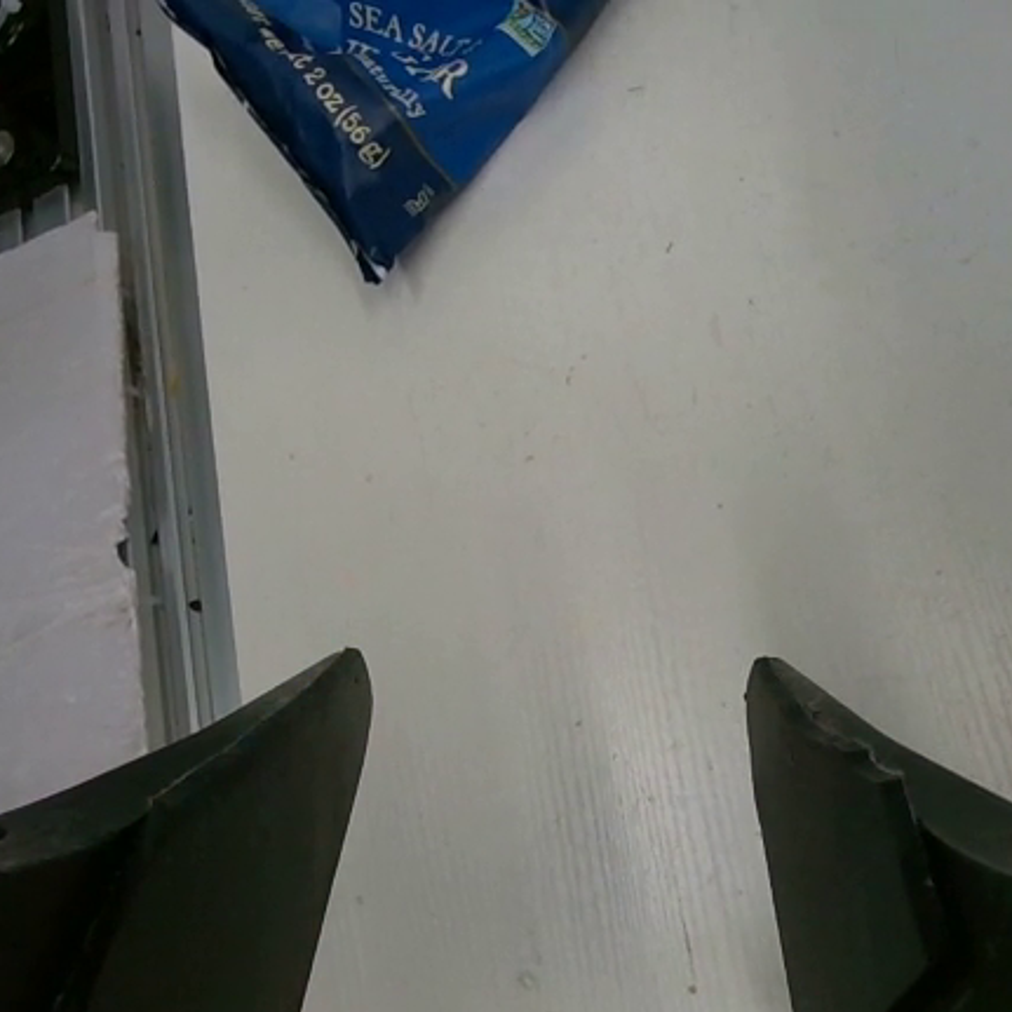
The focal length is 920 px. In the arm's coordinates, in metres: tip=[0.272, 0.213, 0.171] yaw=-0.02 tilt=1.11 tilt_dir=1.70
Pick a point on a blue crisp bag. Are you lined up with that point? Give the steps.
Blue crisp bag: pixel (388, 99)
Where the gripper would land if it went straight down: (715, 721)
Offset right in the image ≈ -0.102 m
Offset up in the image ≈ 0.213 m
Image right, in the arm's axes = (cos(yaw), sin(yaw)) = (cos(-0.02), sin(-0.02)) = (1.000, -0.020)
Image up, in the arm's axes = (-sin(yaw), cos(yaw)) = (0.020, 1.000)
Move = offset right × image right + offset up × image up = -0.102 × (1.000, -0.020) + 0.213 × (0.020, 1.000) = (-0.098, 0.215) m
Target = tip + move = (0.272, 0.213) + (-0.098, 0.215) = (0.174, 0.428) m
Length of the move = √((-0.098)² + 0.215²) = 0.236 m
Lined up (within 0.02 m)? 0.236 ≥ 0.02, so no
